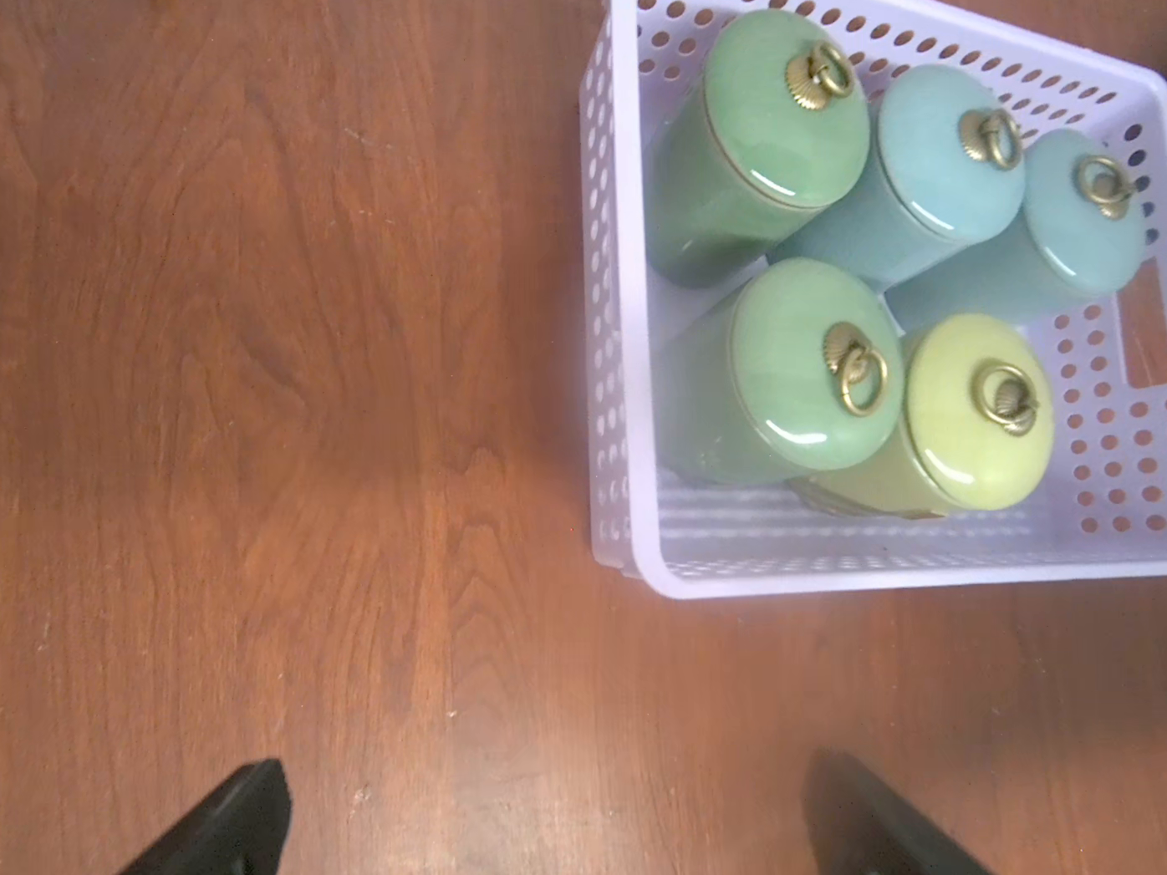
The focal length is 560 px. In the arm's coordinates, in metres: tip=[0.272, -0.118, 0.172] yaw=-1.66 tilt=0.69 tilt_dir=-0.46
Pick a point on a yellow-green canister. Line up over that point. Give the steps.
Yellow-green canister: at (967, 452)
Spot straight below the gripper: (447, 640)
Error right in the image ~ 0.195 m
Error up in the image ~ 0.073 m
Image right, in the arm's axes = (cos(yaw), sin(yaw)) = (cos(-1.66), sin(-1.66)) = (-0.089, -0.996)
Image up, in the arm's axes = (-sin(yaw), cos(yaw)) = (0.996, -0.089)
Move = error right * image right + error up * image up = 0.195 * (-0.089, -0.996) + 0.073 * (0.996, -0.089) = (0.055, -0.201) m
Target = tip + move = (0.272, -0.118) + (0.055, -0.201) = (0.327, -0.319) m
Distance to move = sqrt(0.055**2 + (-0.201)**2) = 0.208 m
Lined up before the move (within 0.02 m)? 0.208 >= 0.02, so no
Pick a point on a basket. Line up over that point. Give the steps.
Basket: at (1134, 508)
Spot straight below the gripper: (447, 640)
Error right in the image ~ 0.378 m
Error up in the image ~ 0.058 m
Image right, in the arm's axes = (cos(yaw), sin(yaw)) = (cos(-1.66), sin(-1.66)) = (-0.089, -0.996)
Image up, in the arm's axes = (-sin(yaw), cos(yaw)) = (0.996, -0.089)
Move = error right * image right + error up * image up = 0.378 * (-0.089, -0.996) + 0.058 * (0.996, -0.089) = (0.024, -0.382) m
Target = tip + move = (0.272, -0.118) + (0.024, -0.382) = (0.296, -0.500) m
Distance to move = sqrt(0.024**2 + (-0.382)**2) = 0.383 m
Lined up before the move (within 0.02 m)? 0.383 >= 0.02, so no
